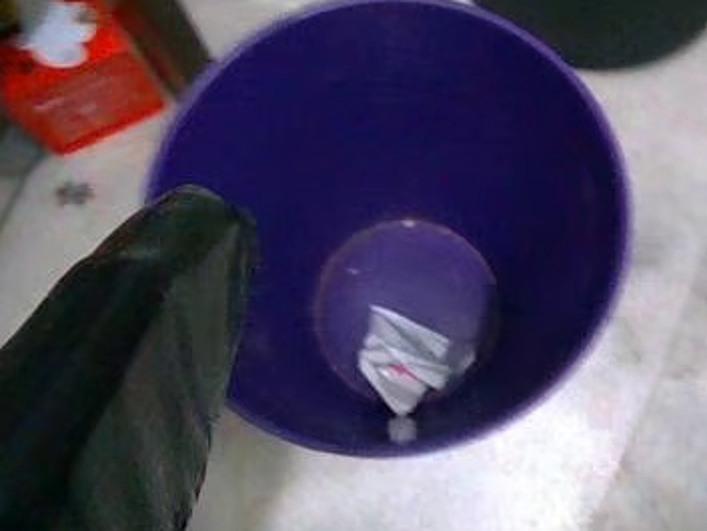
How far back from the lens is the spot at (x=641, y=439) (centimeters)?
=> 69.2
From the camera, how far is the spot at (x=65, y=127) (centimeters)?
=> 77.6
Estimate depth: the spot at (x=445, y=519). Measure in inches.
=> 27.5
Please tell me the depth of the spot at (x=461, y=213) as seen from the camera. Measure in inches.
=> 28.0
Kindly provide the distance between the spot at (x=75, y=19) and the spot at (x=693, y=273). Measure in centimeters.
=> 59.0
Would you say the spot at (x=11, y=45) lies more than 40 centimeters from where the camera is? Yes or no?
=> Yes
